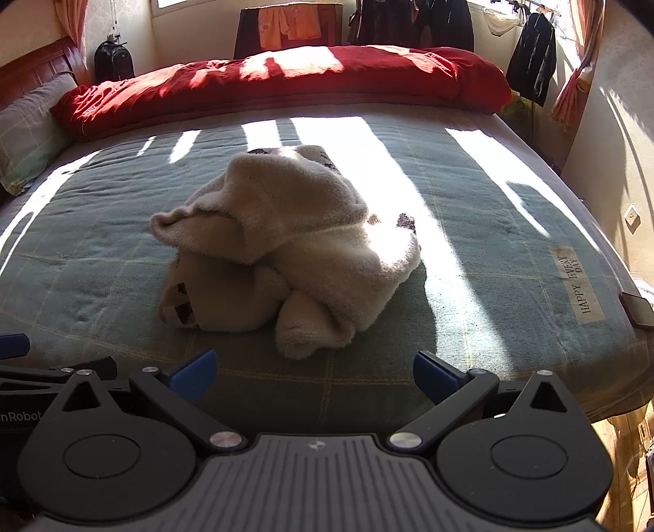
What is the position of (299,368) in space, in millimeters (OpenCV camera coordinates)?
(-18, 90, 304)

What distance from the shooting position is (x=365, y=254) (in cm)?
29.9

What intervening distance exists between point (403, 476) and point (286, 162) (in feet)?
0.96

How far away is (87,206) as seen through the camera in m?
0.53

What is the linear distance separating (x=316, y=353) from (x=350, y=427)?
0.09 meters

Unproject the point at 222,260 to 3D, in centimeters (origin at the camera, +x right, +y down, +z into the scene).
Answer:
(-10.1, -2.3, 31.5)

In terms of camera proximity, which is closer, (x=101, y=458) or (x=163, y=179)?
(x=101, y=458)

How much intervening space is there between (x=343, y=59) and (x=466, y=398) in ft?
3.49

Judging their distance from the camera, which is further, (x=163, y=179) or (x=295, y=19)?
(x=295, y=19)

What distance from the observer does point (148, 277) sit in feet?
1.26

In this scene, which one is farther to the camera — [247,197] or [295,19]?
[295,19]

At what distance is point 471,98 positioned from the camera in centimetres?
78.4

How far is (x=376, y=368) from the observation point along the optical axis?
0.30 m

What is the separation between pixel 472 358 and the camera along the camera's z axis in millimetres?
302

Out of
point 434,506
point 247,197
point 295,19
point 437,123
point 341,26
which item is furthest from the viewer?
point 341,26

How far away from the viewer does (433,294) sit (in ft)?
1.17

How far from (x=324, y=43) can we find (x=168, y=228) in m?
1.82

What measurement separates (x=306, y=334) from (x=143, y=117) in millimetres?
1015

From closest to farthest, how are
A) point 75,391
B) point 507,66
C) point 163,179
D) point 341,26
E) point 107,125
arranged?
1. point 75,391
2. point 163,179
3. point 107,125
4. point 341,26
5. point 507,66

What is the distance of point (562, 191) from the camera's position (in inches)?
21.52

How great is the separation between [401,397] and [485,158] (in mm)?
615

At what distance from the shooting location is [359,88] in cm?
78.8

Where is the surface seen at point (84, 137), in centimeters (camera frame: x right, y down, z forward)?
(-92.5, -57.2, 84.4)
